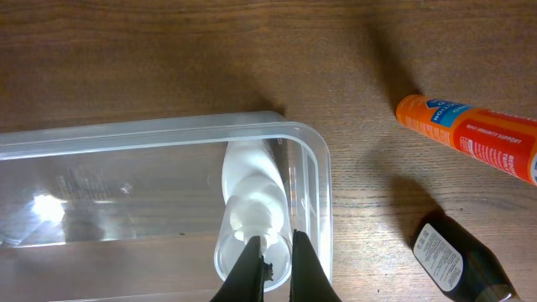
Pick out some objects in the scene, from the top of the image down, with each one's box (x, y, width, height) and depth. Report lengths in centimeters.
1. orange bottle: [396, 95, 141, 90], 12.4 cm
2. clear plastic bin: [0, 112, 332, 190], 25.4 cm
3. black bottle: [412, 211, 108, 91], 20.3 cm

